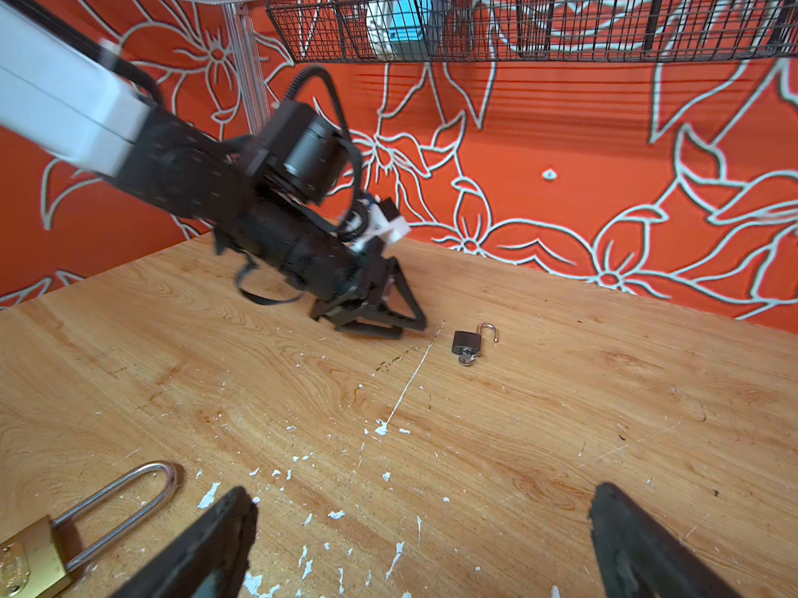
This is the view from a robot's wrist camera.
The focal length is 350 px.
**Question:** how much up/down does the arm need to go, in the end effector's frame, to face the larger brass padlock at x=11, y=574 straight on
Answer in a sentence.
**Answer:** Nudge it 0.154 m down.

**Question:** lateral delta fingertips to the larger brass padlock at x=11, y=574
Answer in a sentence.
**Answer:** I'd say 0.252 m left.

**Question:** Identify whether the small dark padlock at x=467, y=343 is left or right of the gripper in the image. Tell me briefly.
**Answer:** Right.

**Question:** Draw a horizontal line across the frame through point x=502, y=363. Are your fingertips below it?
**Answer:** Yes.

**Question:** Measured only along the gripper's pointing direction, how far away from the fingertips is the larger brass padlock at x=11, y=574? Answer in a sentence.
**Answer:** The larger brass padlock at x=11, y=574 is 0.065 m ahead.

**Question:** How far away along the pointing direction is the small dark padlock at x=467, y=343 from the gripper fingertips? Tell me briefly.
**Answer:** 0.278 m forward.

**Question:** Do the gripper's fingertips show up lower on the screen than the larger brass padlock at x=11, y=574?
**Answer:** No.

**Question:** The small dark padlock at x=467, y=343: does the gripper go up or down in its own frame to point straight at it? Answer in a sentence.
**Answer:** Shift down.

